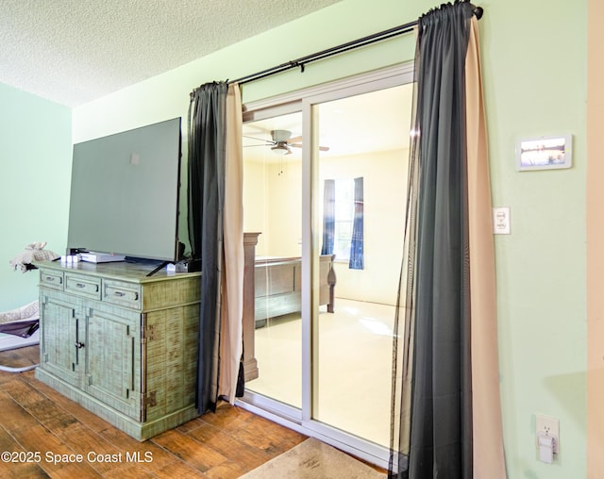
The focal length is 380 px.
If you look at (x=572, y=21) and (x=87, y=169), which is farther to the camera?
(x=87, y=169)

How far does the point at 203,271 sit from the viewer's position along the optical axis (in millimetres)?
2545

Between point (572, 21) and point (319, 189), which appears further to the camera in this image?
point (319, 189)

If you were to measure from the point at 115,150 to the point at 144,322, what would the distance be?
4.98ft

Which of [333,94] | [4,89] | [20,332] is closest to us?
[333,94]

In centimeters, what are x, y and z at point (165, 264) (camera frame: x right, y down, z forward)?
(-94, 17, 263)

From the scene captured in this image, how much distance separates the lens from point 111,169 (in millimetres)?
3066

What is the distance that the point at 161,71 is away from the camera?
3273mm

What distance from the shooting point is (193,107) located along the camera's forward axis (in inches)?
112

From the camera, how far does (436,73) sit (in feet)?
5.65

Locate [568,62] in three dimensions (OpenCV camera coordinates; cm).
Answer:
(107, -71, 154)

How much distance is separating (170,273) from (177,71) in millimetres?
1763

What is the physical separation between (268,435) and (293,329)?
32.1 inches

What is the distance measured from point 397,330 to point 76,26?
2.85m

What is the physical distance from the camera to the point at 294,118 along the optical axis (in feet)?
8.61

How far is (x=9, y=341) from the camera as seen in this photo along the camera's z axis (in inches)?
158

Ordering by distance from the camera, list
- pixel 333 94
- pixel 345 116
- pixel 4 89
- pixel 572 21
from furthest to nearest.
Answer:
pixel 4 89, pixel 345 116, pixel 333 94, pixel 572 21

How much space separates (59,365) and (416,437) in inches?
105

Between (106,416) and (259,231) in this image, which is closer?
(106,416)

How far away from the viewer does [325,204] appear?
2.58 metres

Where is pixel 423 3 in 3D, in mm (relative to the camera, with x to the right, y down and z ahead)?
(593, -1156, 1876)

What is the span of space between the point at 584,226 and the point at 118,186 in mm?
2960

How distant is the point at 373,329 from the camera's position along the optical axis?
8.66ft
